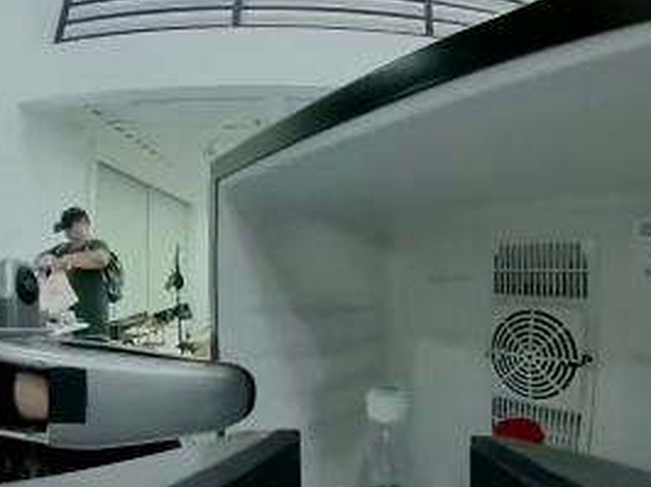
Would the round fan grille at (534, 353) make it through a 0.2 m-wide passage?
Options: Yes | No
Answer: Yes
Distance of the round fan grille at (534, 353) from the lens?
Options: 0.16 m | 0.30 m
Answer: 0.30 m
